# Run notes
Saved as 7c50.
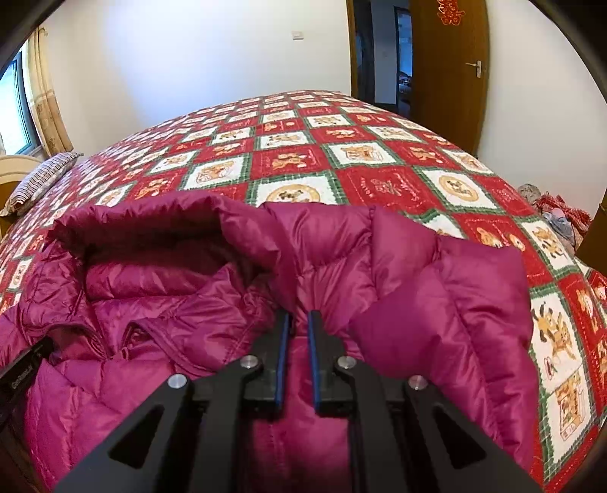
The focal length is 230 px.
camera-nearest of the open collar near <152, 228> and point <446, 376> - point <446, 376>
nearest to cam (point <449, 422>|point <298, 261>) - point <449, 422>
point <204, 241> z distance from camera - 13.8 cm
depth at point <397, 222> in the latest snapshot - 13.2 cm
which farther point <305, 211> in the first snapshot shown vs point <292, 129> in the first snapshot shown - point <292, 129> in the first snapshot shown
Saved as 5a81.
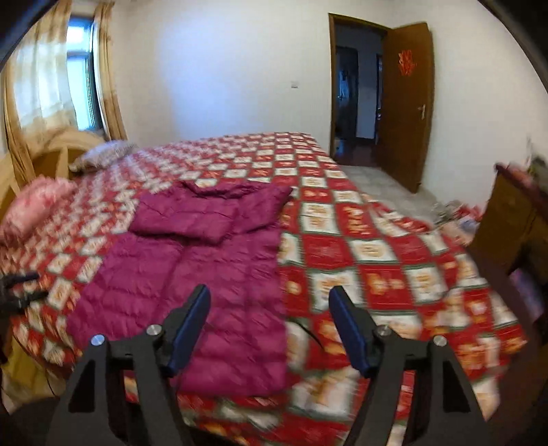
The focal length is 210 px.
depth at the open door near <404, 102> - 160.0 cm
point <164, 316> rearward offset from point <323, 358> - 3.7 cm
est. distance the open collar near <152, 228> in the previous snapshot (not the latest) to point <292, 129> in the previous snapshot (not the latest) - 33.7 cm
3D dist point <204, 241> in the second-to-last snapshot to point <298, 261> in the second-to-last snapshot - 6.1 cm
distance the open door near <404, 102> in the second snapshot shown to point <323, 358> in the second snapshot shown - 254.0 cm
